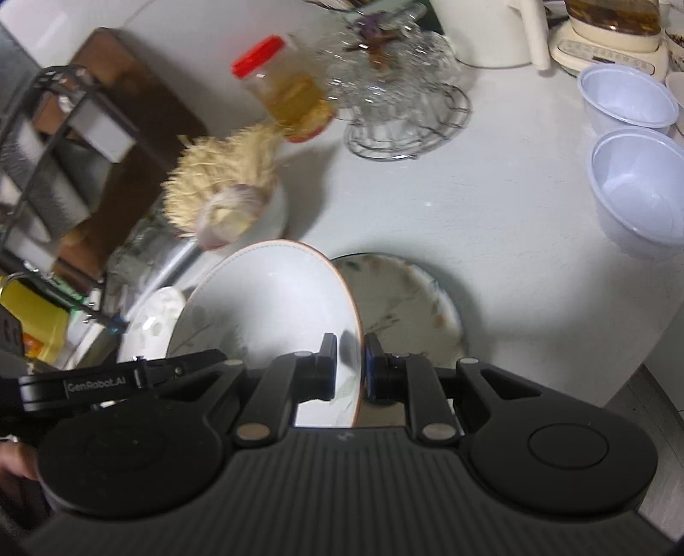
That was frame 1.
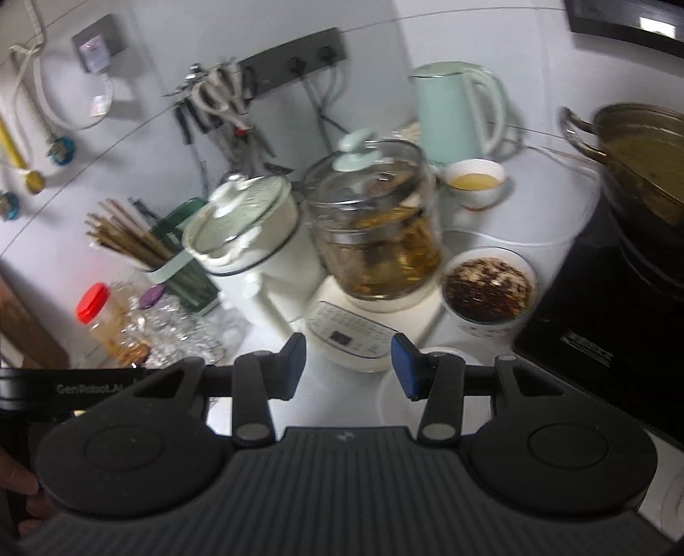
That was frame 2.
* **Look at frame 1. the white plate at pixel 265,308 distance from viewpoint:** 20.6 cm
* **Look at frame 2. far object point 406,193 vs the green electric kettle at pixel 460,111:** the green electric kettle at pixel 460,111
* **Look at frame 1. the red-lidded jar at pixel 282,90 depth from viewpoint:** 41.2 cm
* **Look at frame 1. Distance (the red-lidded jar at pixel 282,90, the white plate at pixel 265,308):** 35.7 cm
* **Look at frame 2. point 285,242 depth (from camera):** 41.1 cm
